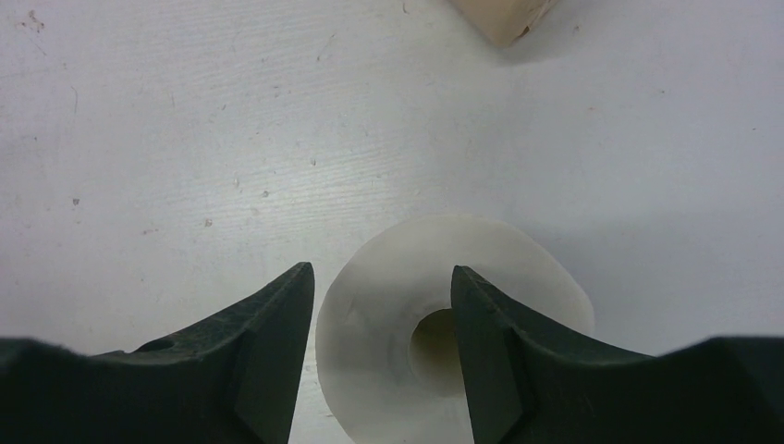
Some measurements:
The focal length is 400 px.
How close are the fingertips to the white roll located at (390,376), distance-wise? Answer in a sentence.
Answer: The distance from the fingertips to the white roll located at (390,376) is 4 cm.
